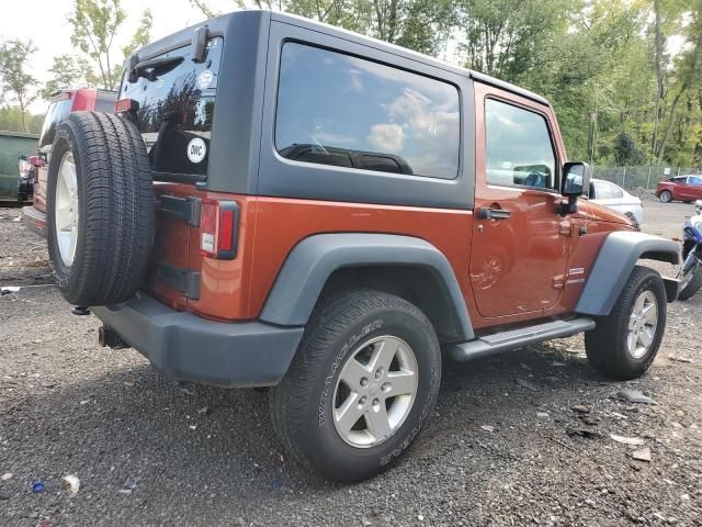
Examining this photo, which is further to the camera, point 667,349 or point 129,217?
point 667,349

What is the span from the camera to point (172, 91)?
2551 millimetres

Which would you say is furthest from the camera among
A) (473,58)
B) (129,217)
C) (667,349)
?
(473,58)

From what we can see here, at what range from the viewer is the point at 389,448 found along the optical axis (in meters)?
2.52

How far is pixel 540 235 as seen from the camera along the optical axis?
3.34 meters

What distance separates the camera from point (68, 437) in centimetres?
276

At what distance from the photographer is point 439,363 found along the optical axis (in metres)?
2.68

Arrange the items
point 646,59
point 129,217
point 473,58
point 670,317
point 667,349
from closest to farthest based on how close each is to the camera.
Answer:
point 129,217, point 667,349, point 670,317, point 473,58, point 646,59

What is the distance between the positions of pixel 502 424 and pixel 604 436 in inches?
22.4

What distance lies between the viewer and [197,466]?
8.45ft

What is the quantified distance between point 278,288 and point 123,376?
6.65 ft

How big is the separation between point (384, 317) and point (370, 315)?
0.30 feet

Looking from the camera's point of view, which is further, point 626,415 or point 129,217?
point 626,415

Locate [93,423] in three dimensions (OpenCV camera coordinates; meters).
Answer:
(-1.43, 0.89, 2.93)

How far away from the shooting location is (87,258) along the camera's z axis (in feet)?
7.00

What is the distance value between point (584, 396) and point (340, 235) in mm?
2366

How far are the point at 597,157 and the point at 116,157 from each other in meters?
45.1

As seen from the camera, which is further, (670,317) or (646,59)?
(646,59)

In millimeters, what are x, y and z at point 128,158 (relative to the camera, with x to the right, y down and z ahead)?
(-941, -444, 2223)

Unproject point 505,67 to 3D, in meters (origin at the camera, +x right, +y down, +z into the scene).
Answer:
(6.52, -8.28, 22.20)

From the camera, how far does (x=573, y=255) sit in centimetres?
365

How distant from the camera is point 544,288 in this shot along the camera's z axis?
3.46m

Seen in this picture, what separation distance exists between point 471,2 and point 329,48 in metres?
21.3
